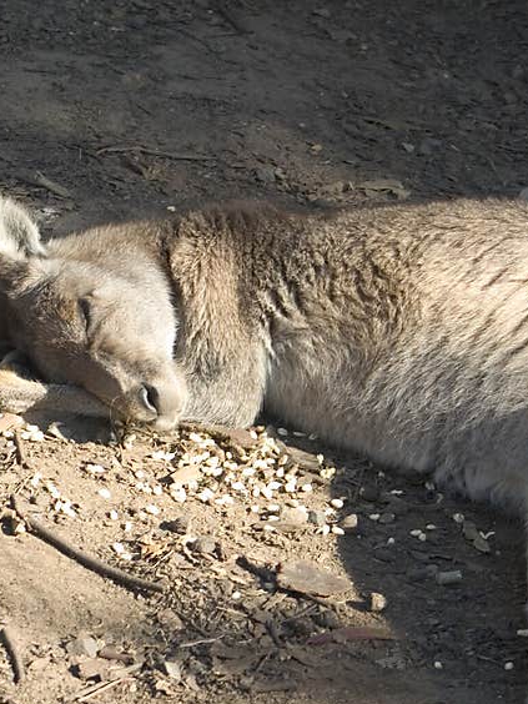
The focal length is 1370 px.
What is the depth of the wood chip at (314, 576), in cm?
479.3
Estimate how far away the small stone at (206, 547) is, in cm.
488.7
